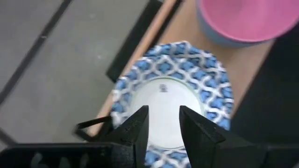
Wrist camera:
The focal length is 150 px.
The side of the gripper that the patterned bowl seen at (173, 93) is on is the right.
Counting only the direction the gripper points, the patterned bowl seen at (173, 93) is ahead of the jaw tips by seven inches.
